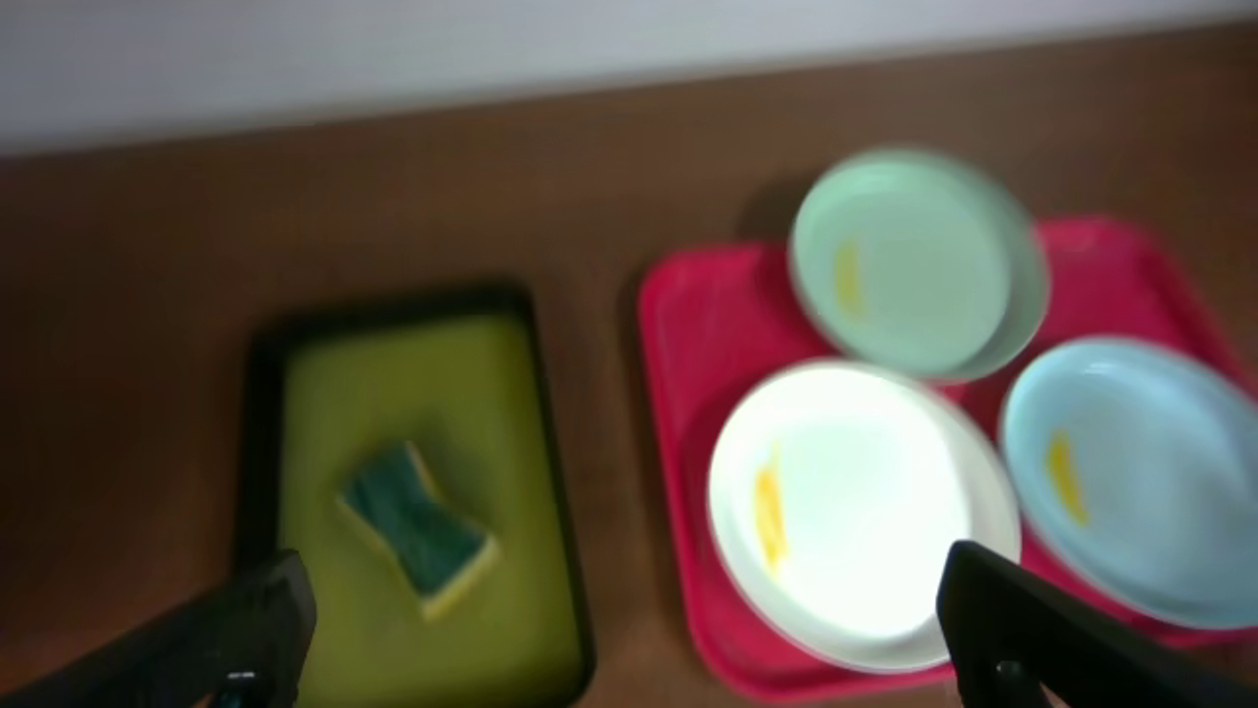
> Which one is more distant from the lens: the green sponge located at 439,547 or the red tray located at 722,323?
I'd go with the red tray.
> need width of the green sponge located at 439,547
4.6 cm, roughly.
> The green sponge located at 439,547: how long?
Approximately 9.5 cm.
